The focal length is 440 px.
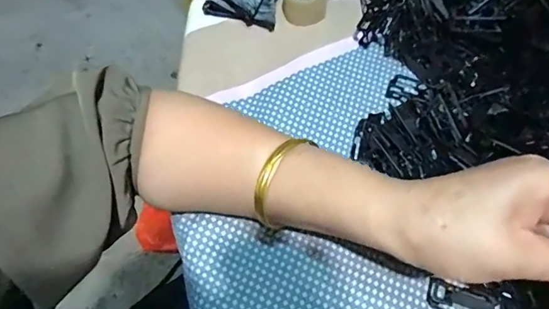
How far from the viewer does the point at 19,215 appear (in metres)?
0.22

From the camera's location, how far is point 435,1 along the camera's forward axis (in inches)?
14.07

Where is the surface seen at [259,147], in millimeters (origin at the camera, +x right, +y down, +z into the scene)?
(-9, -4, 271)

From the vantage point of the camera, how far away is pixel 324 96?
35.9 centimetres

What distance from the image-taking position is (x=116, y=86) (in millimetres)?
277

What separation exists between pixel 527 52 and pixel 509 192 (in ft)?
0.64

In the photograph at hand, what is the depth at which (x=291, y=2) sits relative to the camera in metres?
0.38

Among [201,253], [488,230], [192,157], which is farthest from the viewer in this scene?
[201,253]

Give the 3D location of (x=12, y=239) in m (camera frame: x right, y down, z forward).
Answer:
(-0.129, 0.042, 0.218)

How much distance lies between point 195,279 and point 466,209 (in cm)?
17.6

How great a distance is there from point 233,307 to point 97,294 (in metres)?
0.92

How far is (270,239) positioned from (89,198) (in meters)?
0.12

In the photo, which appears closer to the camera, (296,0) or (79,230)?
(79,230)

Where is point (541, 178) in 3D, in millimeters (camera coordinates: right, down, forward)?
(118, 11, 194)

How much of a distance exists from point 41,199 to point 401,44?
0.29m

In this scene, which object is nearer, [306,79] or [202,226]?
[202,226]

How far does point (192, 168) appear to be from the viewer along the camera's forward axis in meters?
0.27

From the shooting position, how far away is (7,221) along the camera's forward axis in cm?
22.0

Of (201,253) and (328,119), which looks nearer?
(201,253)

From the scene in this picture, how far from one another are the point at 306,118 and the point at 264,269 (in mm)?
123

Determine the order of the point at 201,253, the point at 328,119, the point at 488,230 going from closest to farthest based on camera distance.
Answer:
the point at 488,230 < the point at 201,253 < the point at 328,119

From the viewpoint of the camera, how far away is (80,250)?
0.782 ft

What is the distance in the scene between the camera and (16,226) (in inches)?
8.71
